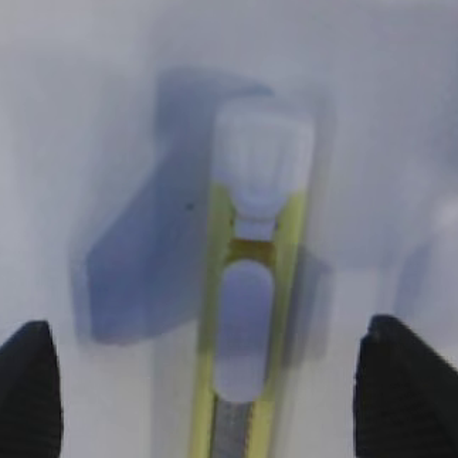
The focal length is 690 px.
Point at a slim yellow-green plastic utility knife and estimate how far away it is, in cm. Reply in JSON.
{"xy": [261, 135], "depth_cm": 10.3}
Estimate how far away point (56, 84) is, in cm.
11.1
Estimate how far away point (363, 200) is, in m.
0.117
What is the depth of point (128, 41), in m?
0.108
